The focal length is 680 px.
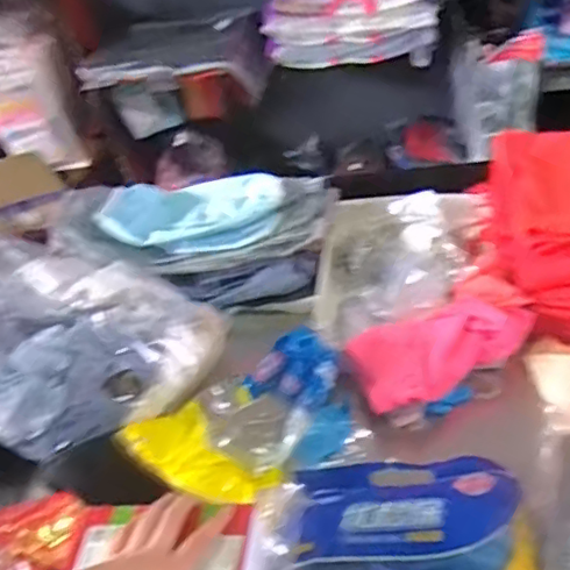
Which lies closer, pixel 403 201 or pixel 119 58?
pixel 403 201

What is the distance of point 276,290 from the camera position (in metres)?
1.09

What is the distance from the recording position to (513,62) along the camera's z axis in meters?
1.65

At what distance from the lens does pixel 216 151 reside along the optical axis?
7.666 ft

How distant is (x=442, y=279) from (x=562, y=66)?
95.3 centimetres

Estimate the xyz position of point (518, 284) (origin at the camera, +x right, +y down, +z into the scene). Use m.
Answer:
(0.311, 0.001, 0.881)

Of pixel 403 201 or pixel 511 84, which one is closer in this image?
pixel 403 201

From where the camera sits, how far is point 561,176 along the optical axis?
3.158 ft

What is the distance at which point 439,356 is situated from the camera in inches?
33.22

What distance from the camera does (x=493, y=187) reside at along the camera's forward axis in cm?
102.9

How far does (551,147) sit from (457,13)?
97.3 centimetres

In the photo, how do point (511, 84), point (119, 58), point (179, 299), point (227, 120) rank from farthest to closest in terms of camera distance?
point (227, 120), point (119, 58), point (511, 84), point (179, 299)

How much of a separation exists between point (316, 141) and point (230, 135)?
11.01 inches

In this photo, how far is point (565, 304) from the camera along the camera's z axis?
0.87 meters

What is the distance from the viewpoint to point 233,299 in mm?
1091

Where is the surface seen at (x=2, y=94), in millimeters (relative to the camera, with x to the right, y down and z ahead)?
(-745, -497, 1996)

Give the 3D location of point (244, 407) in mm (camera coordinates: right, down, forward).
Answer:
(-48, 156, 851)

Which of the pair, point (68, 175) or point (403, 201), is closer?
point (403, 201)

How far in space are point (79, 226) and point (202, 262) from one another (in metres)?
0.21

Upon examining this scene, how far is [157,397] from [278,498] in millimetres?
238

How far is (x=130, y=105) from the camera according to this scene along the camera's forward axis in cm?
207.8

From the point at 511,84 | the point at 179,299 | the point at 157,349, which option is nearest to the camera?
the point at 157,349

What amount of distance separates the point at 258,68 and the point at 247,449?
1.36 meters
